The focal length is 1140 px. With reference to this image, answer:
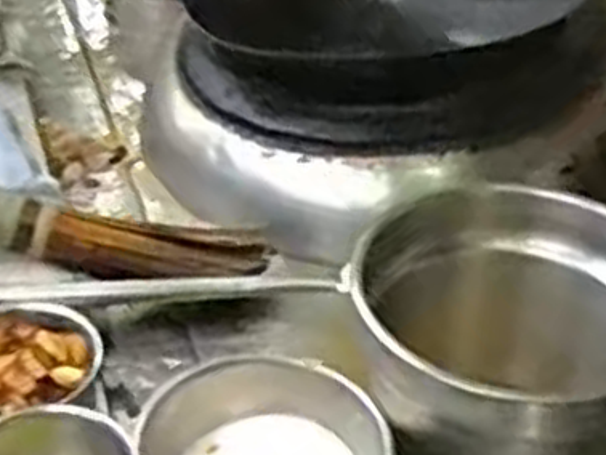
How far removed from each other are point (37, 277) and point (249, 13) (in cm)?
52.0

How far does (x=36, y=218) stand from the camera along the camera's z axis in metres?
1.011

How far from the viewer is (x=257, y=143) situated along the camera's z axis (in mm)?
1118

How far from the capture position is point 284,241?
1194 mm

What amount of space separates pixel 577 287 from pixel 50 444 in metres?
0.402

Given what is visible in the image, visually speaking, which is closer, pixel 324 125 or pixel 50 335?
pixel 50 335

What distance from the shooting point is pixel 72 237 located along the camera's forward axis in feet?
3.402

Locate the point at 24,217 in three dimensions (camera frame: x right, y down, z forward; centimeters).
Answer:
(-24.3, -0.9, 100.7)

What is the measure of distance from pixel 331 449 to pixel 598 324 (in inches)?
8.77

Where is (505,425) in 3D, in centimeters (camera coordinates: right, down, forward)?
(13.3, 13.0, 74.8)

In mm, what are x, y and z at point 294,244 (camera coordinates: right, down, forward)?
(-9, 18, 1195)

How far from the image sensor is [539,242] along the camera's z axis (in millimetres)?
840

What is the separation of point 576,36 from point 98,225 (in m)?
0.515

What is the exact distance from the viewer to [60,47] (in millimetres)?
1433

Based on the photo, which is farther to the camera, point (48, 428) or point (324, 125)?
point (324, 125)

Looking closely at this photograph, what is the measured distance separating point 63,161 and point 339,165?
0.340 meters

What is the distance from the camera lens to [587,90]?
117.1cm

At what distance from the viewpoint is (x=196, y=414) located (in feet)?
2.767

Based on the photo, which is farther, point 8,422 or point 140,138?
point 140,138

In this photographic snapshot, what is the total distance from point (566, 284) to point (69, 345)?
1.227ft

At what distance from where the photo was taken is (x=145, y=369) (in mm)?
1032
